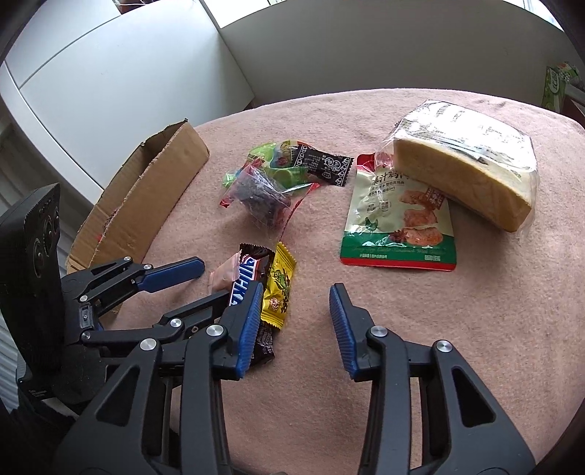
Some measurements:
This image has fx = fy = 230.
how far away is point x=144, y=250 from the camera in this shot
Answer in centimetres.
roughly 22.0cm
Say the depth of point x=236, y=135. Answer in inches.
roughly 11.5in
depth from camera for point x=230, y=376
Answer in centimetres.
roughly 6.5cm
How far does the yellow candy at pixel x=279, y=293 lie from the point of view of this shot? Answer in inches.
roughly 5.2in
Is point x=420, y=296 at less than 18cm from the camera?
yes
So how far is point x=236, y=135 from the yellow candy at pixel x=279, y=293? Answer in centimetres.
roughly 24.6cm
